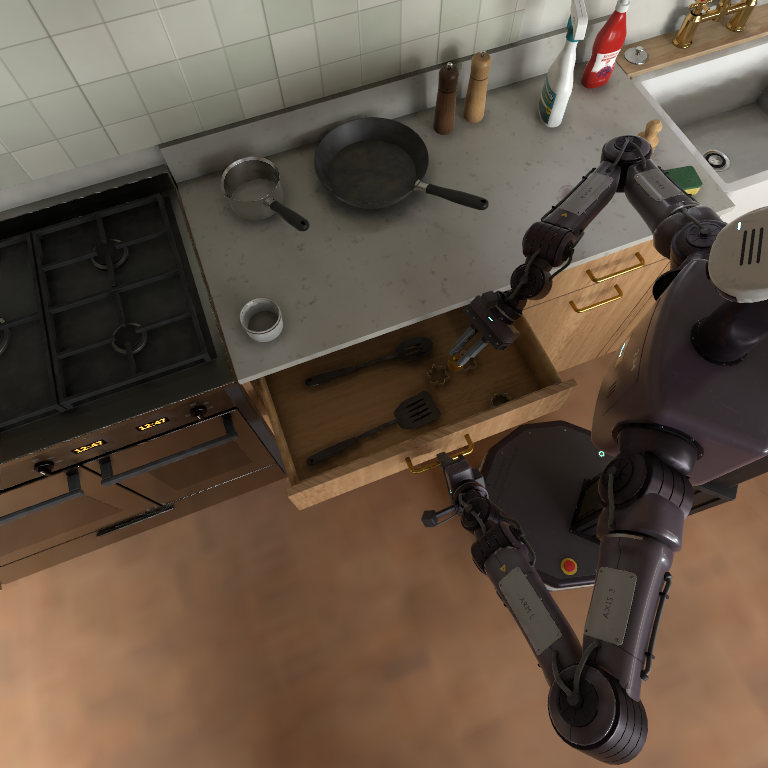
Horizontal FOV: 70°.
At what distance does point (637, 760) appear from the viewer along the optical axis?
5.357ft

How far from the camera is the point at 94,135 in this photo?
3.941 feet

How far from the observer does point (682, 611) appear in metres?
1.79

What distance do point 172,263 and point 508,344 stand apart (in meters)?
0.79

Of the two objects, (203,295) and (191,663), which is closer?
(203,295)

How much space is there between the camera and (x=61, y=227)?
1.29 meters

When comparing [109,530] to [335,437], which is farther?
[109,530]

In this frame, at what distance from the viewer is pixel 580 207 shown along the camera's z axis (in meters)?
1.04

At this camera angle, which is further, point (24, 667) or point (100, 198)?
point (24, 667)

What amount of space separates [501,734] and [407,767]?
300 millimetres

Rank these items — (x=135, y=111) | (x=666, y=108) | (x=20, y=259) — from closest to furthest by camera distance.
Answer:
(x=135, y=111), (x=20, y=259), (x=666, y=108)

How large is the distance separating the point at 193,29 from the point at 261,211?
37.3 centimetres

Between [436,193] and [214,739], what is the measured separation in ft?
5.61

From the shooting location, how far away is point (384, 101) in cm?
139.1

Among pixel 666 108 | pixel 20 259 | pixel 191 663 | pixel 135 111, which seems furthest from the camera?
pixel 191 663

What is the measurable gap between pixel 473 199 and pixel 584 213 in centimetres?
27.9

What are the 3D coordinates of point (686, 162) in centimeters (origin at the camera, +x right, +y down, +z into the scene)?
(76.1, -55.7, 137.3)

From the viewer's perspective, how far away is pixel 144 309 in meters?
1.23

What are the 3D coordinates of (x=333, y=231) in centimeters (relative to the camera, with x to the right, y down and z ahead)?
(-12.1, -36.4, 130.5)

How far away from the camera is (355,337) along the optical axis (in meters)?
1.19

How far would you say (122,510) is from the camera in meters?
1.58

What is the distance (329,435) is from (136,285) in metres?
0.55

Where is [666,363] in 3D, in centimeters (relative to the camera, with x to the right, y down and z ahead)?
(40.2, -2.9, 77.7)
